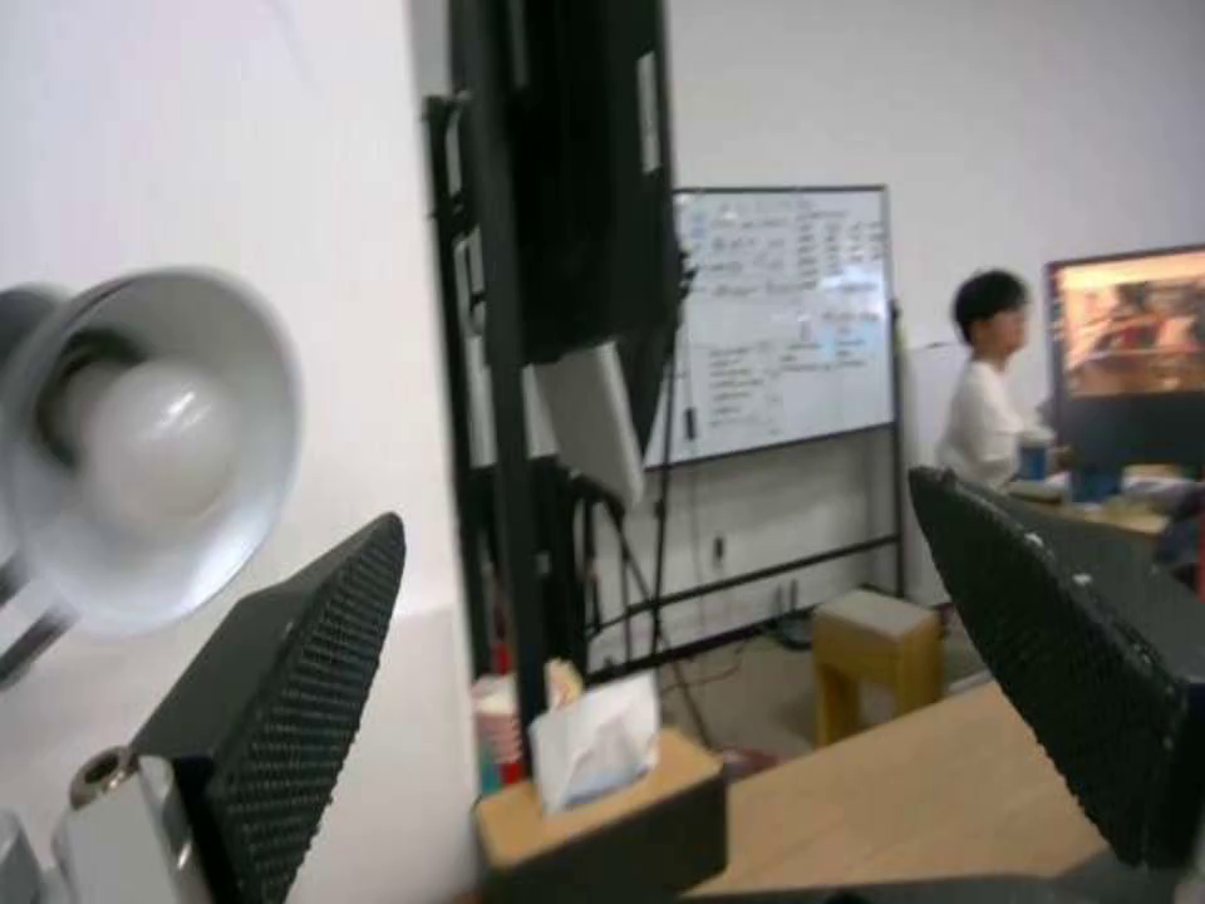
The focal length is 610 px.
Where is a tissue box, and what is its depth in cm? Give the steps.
Position in the image: (650, 839)
Edges: (478, 838), (726, 806)
Span in pixels = √((726 − 478)² + (838 − 806)²) = 250 px
Physical span ≈ 22.8 cm
Depth = focal length × physical span / span in pixels = 610 × 22.8 / 250 = 55.6 cm
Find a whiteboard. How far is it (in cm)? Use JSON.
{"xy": [785, 337], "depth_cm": 282.1}
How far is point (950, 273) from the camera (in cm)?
321.7
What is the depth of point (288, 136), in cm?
51.4
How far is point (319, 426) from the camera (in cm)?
52.5
